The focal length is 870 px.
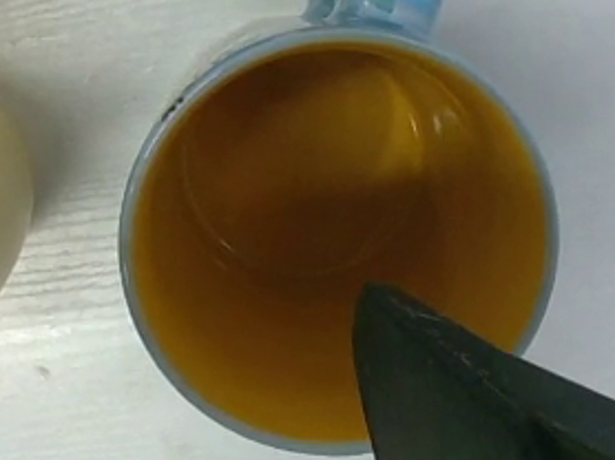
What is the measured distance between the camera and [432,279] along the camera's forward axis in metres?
0.239

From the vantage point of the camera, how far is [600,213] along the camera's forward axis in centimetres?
29.4

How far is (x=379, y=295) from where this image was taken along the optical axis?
0.139 m

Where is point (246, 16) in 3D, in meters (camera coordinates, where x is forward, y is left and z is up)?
(0.270, 0.019, 0.066)

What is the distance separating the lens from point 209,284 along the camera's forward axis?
9.65 inches

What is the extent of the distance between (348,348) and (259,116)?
8.1cm

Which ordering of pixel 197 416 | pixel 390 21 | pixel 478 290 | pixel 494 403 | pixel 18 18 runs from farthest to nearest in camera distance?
pixel 197 416, pixel 18 18, pixel 478 290, pixel 390 21, pixel 494 403

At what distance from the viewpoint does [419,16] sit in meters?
0.173

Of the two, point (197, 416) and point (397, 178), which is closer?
point (397, 178)

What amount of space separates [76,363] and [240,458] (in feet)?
0.216

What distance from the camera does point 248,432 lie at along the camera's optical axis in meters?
0.178

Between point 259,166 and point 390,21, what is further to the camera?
point 259,166

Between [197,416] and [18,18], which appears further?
[197,416]

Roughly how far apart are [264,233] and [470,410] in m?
0.181

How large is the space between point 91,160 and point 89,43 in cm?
3.8

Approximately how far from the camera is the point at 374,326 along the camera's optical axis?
0.139 meters

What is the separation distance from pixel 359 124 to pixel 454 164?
0.139 feet

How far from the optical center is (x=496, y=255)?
0.202m

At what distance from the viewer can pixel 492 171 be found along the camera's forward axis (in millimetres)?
201

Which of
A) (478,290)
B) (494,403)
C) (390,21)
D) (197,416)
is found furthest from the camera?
(197,416)

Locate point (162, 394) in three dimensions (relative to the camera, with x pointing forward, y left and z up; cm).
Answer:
(29.9, 5.0, -5.7)

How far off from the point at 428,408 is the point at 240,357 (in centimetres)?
9.3

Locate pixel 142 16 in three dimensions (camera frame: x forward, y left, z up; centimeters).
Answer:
(26.7, 5.1, 6.7)
